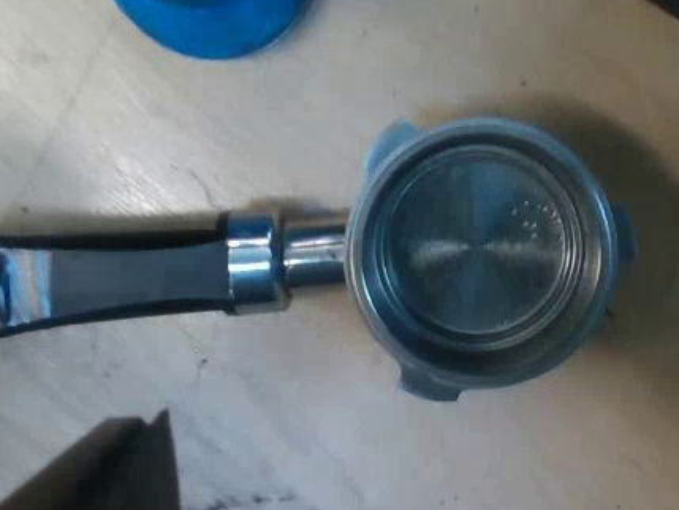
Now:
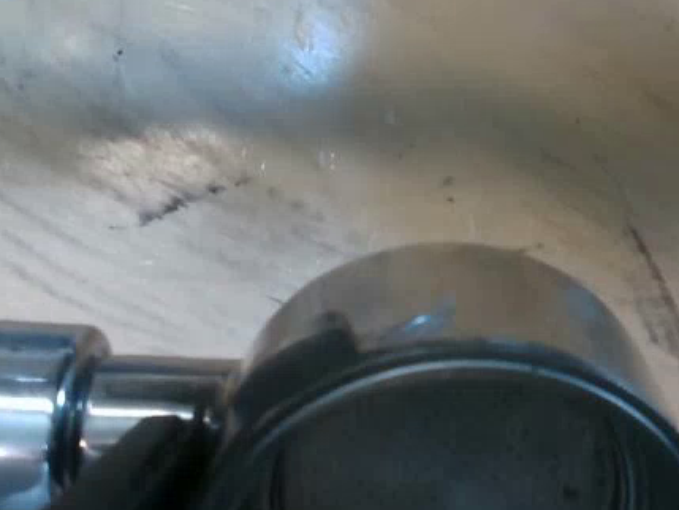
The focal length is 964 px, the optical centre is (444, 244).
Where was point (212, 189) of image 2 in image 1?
[257, 499]
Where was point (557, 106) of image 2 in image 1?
[601, 488]
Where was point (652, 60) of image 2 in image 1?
out of view
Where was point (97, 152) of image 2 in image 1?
hidden
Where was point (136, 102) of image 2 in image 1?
[207, 407]
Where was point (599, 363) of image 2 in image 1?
on the gripper
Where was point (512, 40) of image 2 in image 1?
[568, 419]
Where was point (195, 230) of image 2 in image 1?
out of view
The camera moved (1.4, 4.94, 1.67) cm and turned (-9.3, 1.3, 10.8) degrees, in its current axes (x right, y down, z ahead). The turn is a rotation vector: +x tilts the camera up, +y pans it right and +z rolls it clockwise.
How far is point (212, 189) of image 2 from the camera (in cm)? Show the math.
Match in image 1: (257, 499)
Lens distortion: small
Without the rotation = (257, 499) rotated by (9.3, -1.3, -10.8) degrees = (276, 370)
Parallax in y = 370 − 189 = 181 px
Pixels from centre = 370 − 244 = 126 px
Depth = (focal length × move down − pixels from centre × move ahead) / parallax = (964 × 4.94 − 126 × 1.67) / 181 = (4762.16 − 210.42) / 181 = 4551.74 / 181 = 25.1 cm
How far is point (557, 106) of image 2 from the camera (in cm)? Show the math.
Match in image 1: (601, 488)
Lens distortion: small
Without the rotation = (601, 488) rotated by (9.3, -1.3, -10.8) degrees = (602, 297)
Parallax in y = 297 − 106 = 191 px
Pixels from centre = 297 − 244 = 53 px
Depth = (focal length × move down − pixels from centre × move ahead) / parallax = (964 × 4.94 − 53 × 1.67) / 191 = (4762.16 − 88.51) / 191 = 4673.65 / 191 = 24.5 cm
